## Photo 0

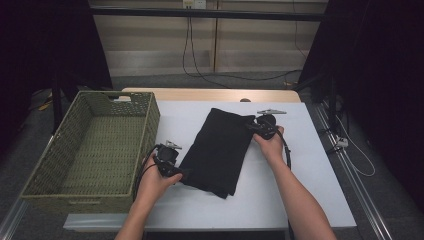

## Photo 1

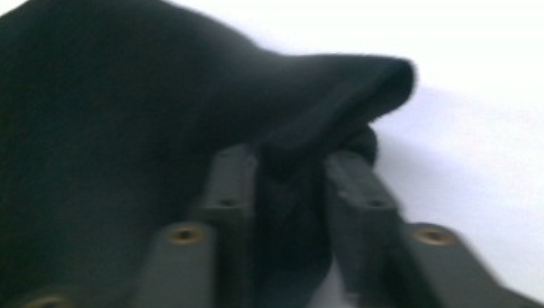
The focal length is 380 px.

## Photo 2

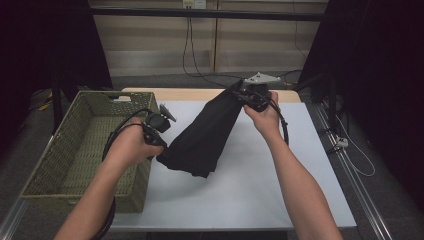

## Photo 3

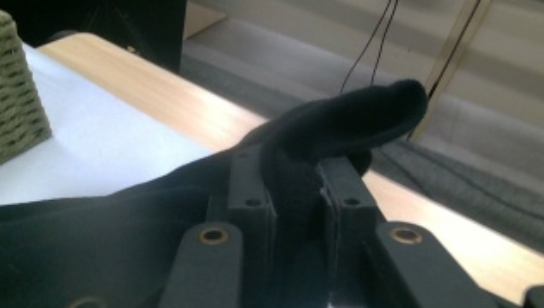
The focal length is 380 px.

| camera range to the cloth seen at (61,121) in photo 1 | 14.9 centimeters |
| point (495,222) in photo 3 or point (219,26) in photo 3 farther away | point (219,26) in photo 3 |
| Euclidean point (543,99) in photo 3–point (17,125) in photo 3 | 139.8 centimeters |
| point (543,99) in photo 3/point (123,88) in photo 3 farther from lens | point (543,99) in photo 3 |
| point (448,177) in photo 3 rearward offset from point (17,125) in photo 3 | 107.6 centimeters |
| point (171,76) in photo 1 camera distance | 15.2 centimeters |
